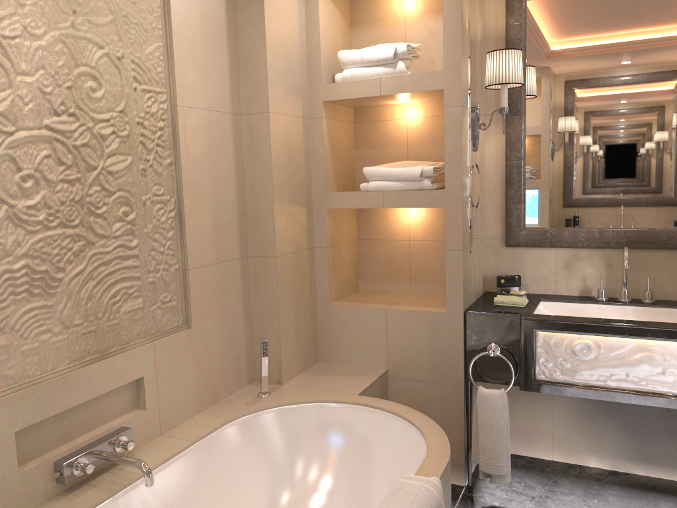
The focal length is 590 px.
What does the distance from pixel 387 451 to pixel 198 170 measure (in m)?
1.36

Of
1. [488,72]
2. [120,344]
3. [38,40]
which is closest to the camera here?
[38,40]

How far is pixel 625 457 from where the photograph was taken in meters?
2.86

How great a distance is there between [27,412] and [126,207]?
0.74 meters

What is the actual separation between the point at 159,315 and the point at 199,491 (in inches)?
25.8

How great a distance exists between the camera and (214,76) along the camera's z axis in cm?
246

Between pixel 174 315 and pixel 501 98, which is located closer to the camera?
pixel 174 315

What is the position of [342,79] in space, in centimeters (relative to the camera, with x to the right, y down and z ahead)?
(2, -84, 282)

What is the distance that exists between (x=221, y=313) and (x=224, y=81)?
1.00 metres

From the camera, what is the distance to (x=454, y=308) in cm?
271

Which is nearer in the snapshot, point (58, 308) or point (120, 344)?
point (58, 308)

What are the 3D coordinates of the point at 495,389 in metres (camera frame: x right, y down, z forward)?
(0.70, 0.61, 2.61)

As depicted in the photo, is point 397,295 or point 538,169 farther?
point 397,295

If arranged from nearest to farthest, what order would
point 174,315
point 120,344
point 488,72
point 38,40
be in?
point 38,40, point 120,344, point 174,315, point 488,72

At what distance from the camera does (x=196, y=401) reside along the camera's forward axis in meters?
2.40

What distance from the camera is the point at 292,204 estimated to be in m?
2.77

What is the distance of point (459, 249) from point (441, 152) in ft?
2.02

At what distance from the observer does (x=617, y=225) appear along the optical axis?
280 centimetres

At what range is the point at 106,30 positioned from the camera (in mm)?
1974

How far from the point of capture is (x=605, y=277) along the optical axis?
2.87 meters

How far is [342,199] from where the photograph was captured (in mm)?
2882

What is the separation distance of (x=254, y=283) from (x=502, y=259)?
130cm

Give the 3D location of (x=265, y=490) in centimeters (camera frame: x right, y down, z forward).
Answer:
(-29, 95, 235)
